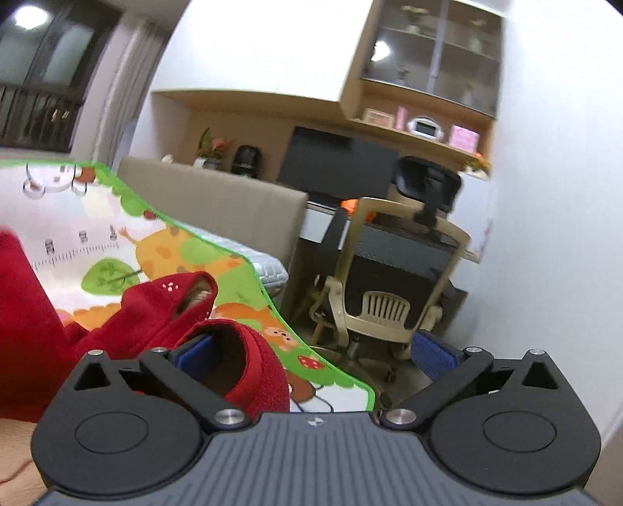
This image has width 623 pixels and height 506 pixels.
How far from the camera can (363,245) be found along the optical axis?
103.7 cm

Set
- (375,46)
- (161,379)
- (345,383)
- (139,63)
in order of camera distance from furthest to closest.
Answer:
(139,63)
(375,46)
(345,383)
(161,379)

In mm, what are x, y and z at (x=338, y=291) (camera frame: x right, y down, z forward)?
(85, 101, 1042)

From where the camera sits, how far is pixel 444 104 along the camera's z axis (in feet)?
4.856

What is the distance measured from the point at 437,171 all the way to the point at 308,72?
3.124 ft

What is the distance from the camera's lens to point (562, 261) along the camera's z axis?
576 mm

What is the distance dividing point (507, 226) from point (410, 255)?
0.480 metres

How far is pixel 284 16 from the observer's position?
1.295m

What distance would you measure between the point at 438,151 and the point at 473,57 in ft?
2.650

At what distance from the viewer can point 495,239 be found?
1.134 metres

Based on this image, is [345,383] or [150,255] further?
[150,255]

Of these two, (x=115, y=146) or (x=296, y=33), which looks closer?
(x=296, y=33)

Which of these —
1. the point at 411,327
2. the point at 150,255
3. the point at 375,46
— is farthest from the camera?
the point at 375,46

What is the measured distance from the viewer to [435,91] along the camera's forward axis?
4.893ft

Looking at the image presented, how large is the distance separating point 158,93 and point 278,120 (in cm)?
95.9

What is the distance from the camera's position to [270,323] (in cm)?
70.8

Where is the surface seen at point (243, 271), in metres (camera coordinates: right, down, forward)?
(-0.205, 0.022, 0.814)

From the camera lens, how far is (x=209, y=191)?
1435 millimetres

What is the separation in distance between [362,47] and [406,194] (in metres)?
1.140

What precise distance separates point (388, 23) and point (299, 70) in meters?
0.906

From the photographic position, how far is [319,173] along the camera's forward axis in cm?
170.6

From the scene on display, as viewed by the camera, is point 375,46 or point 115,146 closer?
point 375,46

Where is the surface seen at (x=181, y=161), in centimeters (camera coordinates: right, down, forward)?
(-104.9, -80.2, 200.0)
